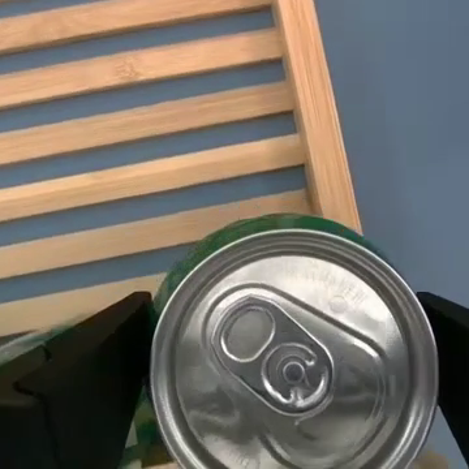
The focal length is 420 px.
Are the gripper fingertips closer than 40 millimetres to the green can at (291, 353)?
yes
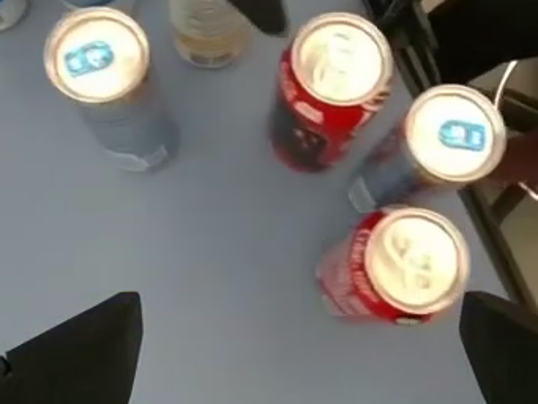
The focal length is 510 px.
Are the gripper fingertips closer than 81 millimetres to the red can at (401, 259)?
no
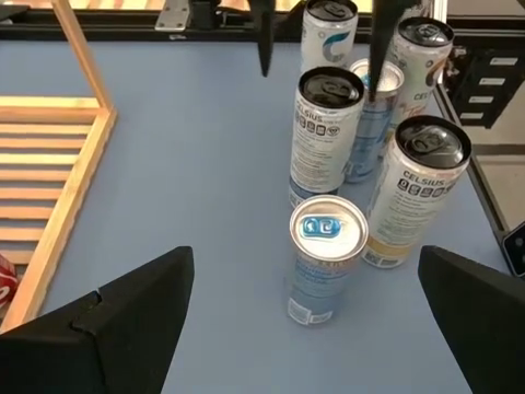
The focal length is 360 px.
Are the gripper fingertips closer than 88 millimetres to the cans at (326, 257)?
no
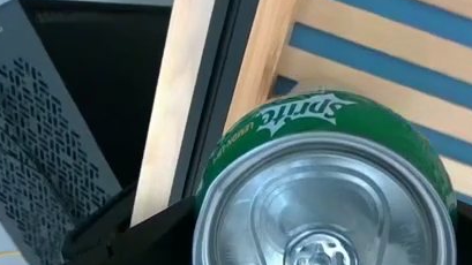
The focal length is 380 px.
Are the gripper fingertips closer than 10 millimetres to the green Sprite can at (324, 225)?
no
